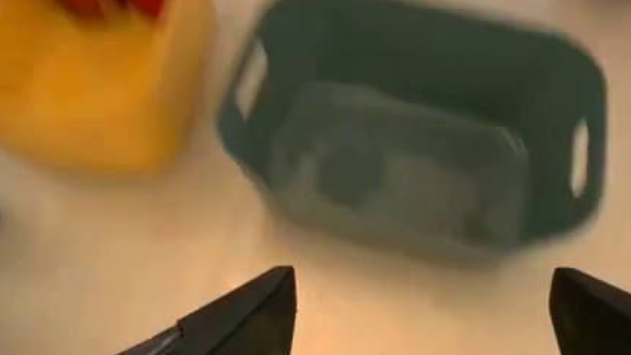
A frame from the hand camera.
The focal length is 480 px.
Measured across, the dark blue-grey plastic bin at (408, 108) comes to 276 mm.
